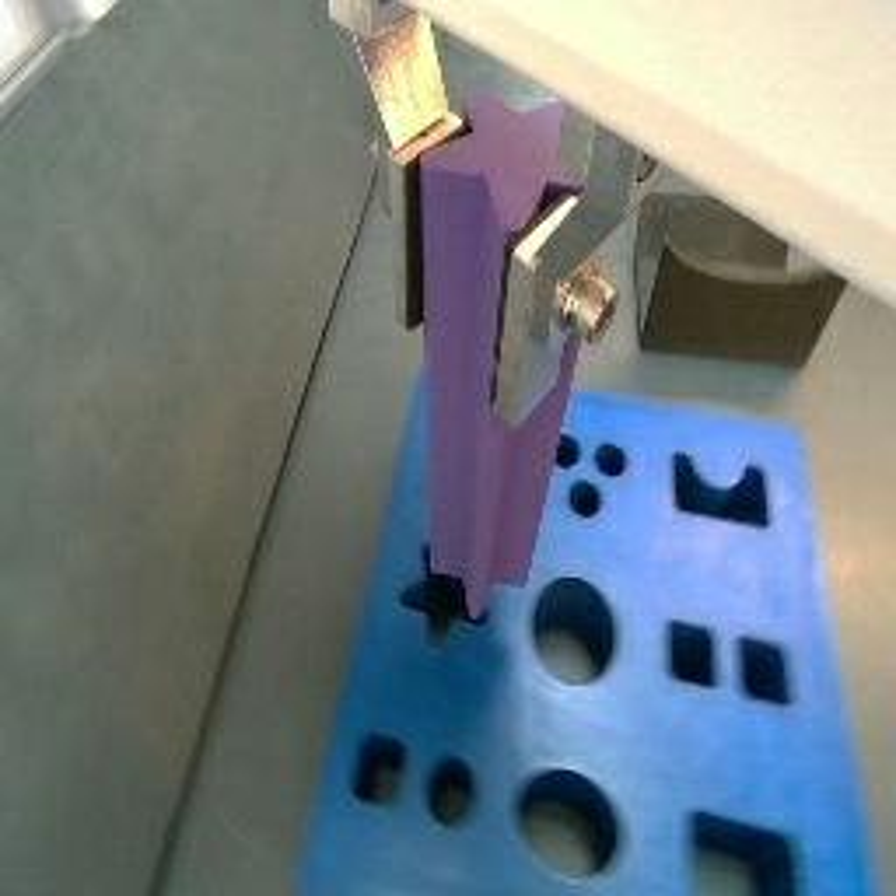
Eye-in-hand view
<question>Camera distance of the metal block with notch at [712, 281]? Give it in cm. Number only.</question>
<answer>37.2</answer>
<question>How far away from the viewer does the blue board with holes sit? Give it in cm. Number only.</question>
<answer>25.1</answer>
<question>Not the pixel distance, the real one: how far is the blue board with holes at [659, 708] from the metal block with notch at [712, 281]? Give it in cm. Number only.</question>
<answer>23.0</answer>
